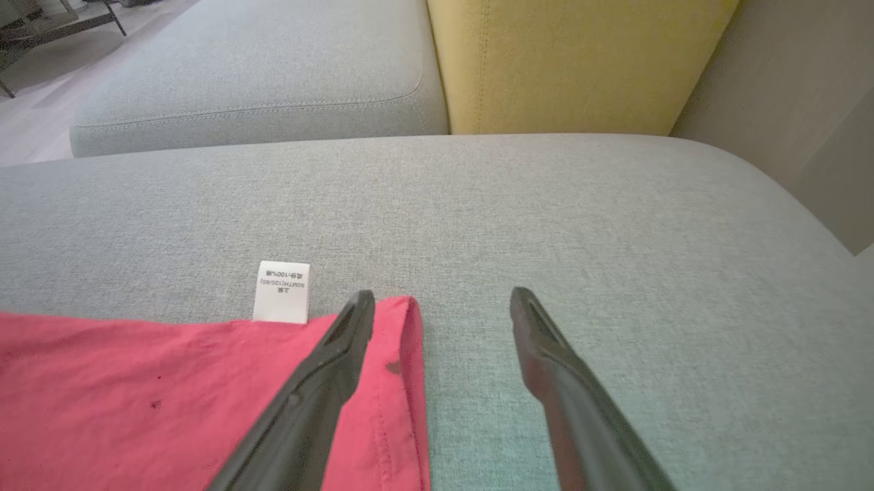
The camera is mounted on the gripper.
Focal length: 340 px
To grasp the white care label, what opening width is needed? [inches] 1.2
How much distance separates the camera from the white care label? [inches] 7.4
